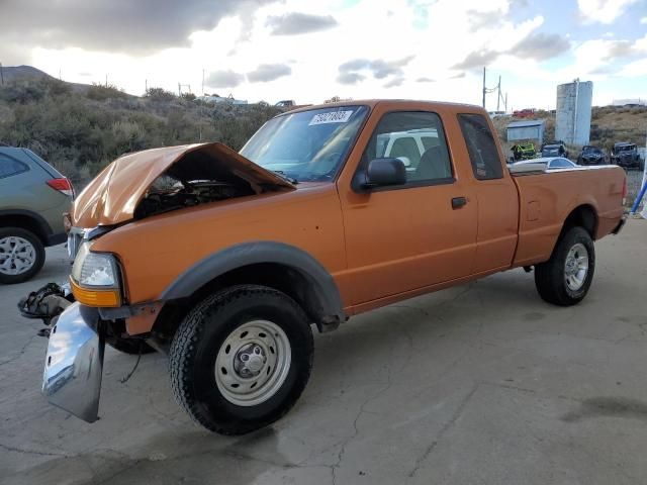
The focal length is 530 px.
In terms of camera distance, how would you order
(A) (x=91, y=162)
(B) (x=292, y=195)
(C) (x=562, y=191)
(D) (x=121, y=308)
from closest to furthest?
(D) (x=121, y=308) → (B) (x=292, y=195) → (C) (x=562, y=191) → (A) (x=91, y=162)

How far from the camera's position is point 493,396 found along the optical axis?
11.5 ft

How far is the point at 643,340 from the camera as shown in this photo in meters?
4.42

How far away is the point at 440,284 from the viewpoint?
13.7ft

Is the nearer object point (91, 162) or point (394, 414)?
point (394, 414)

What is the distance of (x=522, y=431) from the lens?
3053mm

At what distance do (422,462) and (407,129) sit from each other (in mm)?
2373

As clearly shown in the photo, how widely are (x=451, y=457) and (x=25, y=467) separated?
7.56ft

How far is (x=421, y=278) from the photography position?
156 inches

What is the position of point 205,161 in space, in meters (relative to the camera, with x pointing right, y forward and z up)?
(-0.71, 3.21, 0.49)

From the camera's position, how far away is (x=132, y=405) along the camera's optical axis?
358cm

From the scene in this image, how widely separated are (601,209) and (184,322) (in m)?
4.55

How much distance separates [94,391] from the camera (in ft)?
9.00

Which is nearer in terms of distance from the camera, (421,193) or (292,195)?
(292,195)

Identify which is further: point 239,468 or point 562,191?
point 562,191

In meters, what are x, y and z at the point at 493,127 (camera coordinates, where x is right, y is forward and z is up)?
(1.50, 4.71, 1.01)

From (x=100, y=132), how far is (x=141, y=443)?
17.8 metres

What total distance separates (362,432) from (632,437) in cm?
150

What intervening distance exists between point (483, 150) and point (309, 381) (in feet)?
7.90

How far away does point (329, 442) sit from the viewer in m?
3.04

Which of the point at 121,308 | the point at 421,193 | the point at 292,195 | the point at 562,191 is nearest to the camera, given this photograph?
the point at 121,308

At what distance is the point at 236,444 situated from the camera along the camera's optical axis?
306 cm

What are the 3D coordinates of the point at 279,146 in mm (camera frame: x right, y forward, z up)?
(-345, 4188, 757)
